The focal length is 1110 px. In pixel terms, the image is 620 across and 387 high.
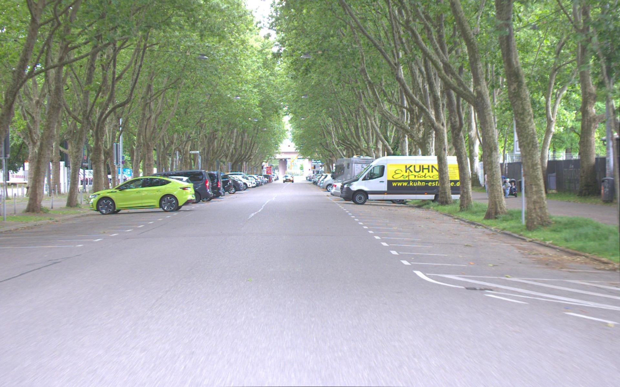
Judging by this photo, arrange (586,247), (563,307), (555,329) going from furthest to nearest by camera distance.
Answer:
1. (586,247)
2. (563,307)
3. (555,329)

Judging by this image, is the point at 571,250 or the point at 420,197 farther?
the point at 420,197

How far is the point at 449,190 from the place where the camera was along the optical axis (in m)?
54.3

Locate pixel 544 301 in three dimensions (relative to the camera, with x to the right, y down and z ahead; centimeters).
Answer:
(313, 147, 1463)

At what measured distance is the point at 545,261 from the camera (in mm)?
22983

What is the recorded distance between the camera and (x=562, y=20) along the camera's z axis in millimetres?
67693

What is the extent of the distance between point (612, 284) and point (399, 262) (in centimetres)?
436

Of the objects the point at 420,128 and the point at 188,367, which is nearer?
the point at 188,367

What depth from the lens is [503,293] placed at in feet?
50.8

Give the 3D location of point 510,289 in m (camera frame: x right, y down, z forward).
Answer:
(2.95, 1.45, 16.16)

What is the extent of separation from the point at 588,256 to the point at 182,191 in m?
26.8

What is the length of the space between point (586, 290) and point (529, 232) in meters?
16.4

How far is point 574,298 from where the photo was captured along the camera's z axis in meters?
15.3

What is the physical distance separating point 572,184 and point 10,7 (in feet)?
110

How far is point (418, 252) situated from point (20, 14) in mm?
39242

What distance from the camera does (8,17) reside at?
5857cm

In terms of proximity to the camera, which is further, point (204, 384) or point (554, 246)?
point (554, 246)

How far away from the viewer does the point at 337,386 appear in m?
8.15

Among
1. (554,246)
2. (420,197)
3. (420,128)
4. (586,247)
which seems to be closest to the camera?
(586,247)

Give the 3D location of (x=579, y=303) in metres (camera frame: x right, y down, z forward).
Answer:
(3.58, 1.50, 14.61)

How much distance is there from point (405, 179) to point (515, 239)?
27.4 meters

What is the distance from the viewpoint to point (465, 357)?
374 inches

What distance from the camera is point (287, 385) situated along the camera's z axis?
26.7ft
